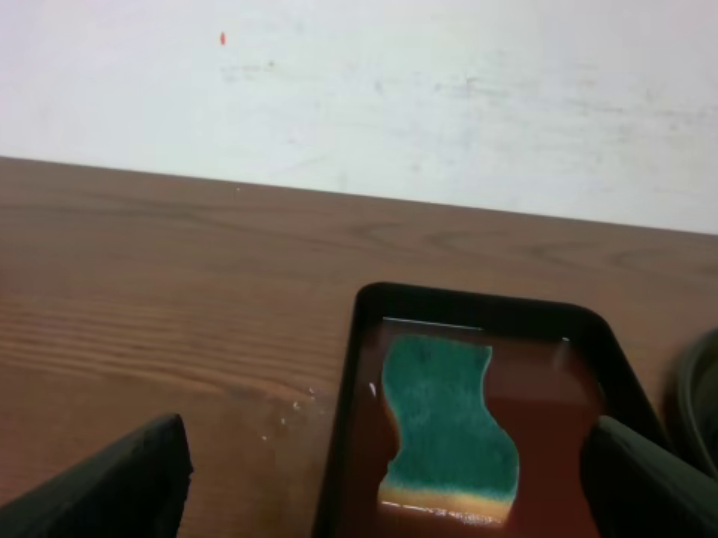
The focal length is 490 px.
Operator: When you look at this photo, can you tell me which of the two, the point at x=256, y=198 or the point at x=132, y=268, is positioned farther away from the camera that took it?
A. the point at x=256, y=198
B. the point at x=132, y=268
Robot: A
Operator: What depth would a depth sensor at the camera report for the point at x=419, y=205?
A. 61.0 cm
B. 238.9 cm
C. 120.7 cm
Robot: A
Operator: Let me know the depth of the point at x=240, y=126.
A. 13.5 cm
B. 59.5 cm
C. 28.4 cm
D. 124.8 cm
Robot: B
Operator: Is the point at x=648, y=357 less than 70 cm from the camera?
A. No
B. Yes
Robot: B
Operator: Tell me the distance from the camera to the point at x=80, y=495.
A. 1.7 cm
B. 3.4 cm
C. 6.7 cm
Robot: C
Operator: Let me know whether the point at x=195, y=102 is farther from the camera than 30 cm.
A. No
B. Yes
Robot: B
